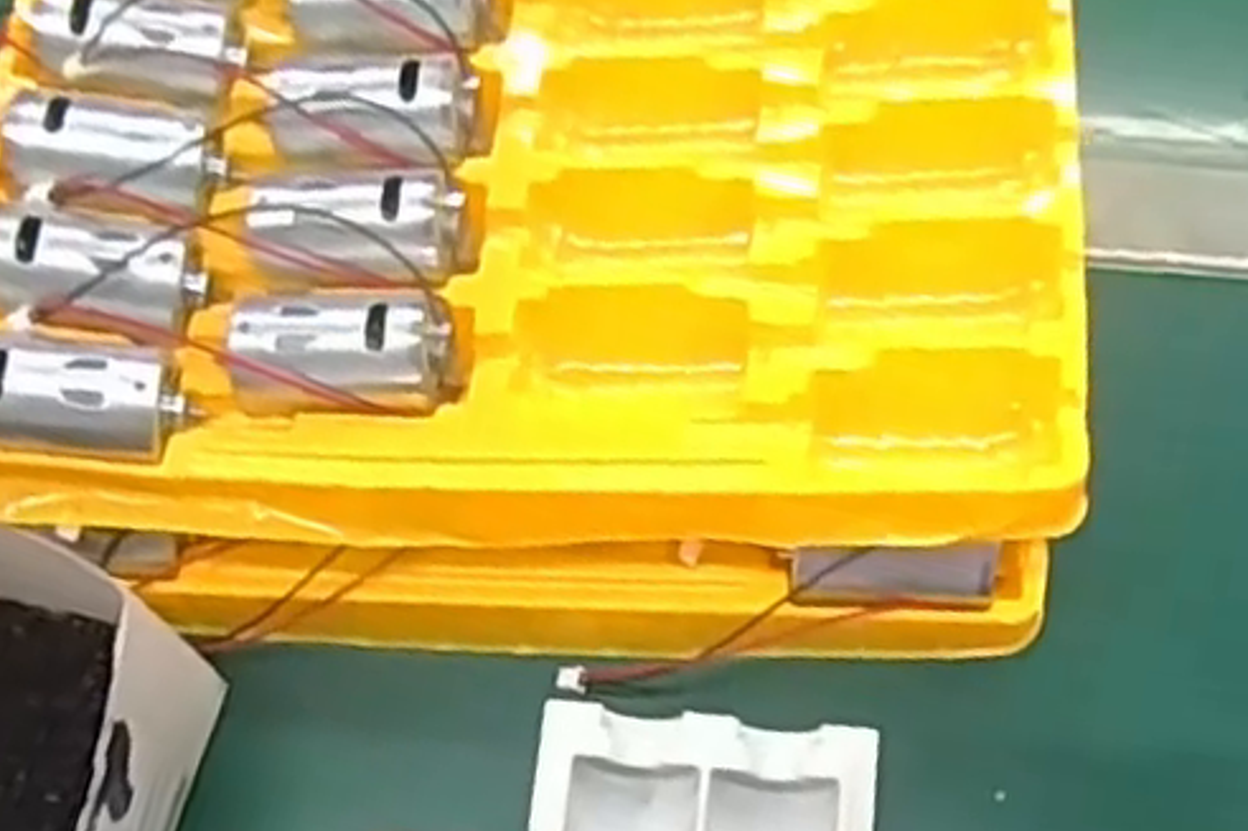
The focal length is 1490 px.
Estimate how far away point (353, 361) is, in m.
0.414
